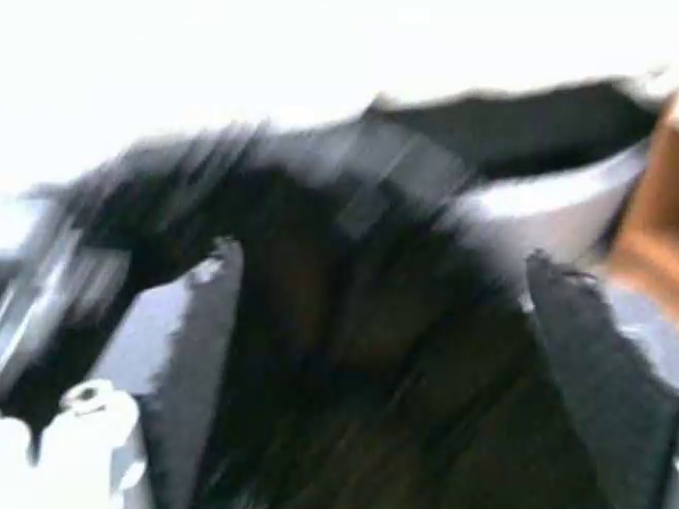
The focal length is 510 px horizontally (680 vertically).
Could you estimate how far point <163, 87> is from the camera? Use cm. 45.4 cm
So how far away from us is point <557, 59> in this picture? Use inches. 30.3 in
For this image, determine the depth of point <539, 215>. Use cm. 84.4 cm
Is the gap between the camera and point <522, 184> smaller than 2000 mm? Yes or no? Yes
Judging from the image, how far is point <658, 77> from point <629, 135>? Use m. 0.102 m
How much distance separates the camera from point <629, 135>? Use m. 1.014 m
